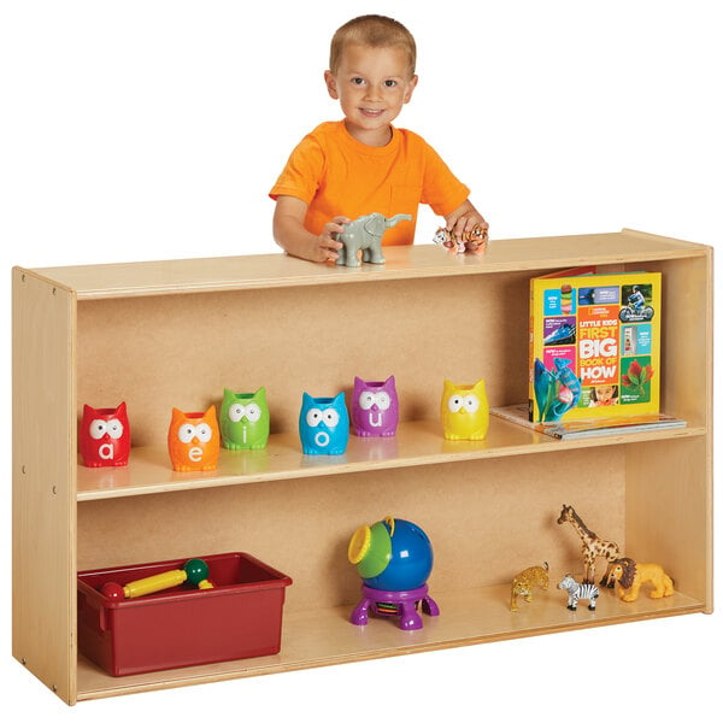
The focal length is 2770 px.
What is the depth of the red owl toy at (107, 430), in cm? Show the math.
Edge pixels: (104, 408), (104, 467)
Real size ≈ 14.3 cm
Size in the image = 467 − 408 = 59 px
Distance from the camera = focal length × real size / size in the image = 2770 × 14.3 / 59 = 671.4 cm
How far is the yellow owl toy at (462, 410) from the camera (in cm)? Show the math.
Edge pixels: (465, 384), (465, 441)
Real size ≈ 14.9 cm
Size in the image = 441 − 384 = 57 px
Distance from the camera = focal length × real size / size in the image = 2770 × 14.9 / 57 = 724.1 cm
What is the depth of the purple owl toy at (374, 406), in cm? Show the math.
Edge pixels: (374, 381), (374, 437)
Real size ≈ 14.6 cm
Size in the image = 437 − 381 = 56 px
Distance from the camera = focal length × real size / size in the image = 2770 × 14.6 / 56 = 722.2 cm
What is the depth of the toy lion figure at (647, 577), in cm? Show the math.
Edge pixels: (607, 581), (673, 581)
Real size ≈ 17.9 cm
Size in the image = 673 − 607 = 66 px
Distance from the camera = focal length × real size / size in the image = 2770 × 17.9 / 66 = 751.3 cm
